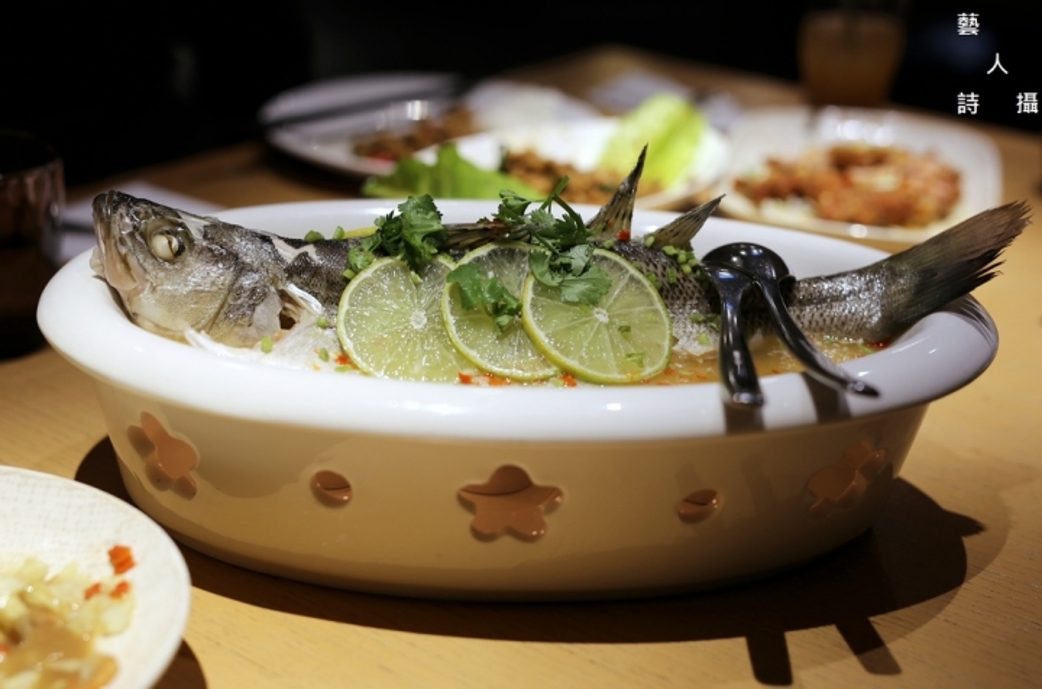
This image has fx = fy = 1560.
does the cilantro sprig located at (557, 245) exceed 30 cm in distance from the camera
Yes.

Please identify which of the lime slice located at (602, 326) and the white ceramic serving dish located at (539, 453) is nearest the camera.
The white ceramic serving dish.

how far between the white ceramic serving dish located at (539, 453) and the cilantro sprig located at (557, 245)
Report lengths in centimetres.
12 cm.

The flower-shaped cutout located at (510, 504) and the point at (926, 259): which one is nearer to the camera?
The flower-shaped cutout located at (510, 504).

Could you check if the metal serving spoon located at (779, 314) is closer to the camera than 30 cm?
No.

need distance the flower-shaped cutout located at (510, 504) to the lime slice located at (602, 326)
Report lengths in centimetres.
10 cm.

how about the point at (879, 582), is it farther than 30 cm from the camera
Yes.

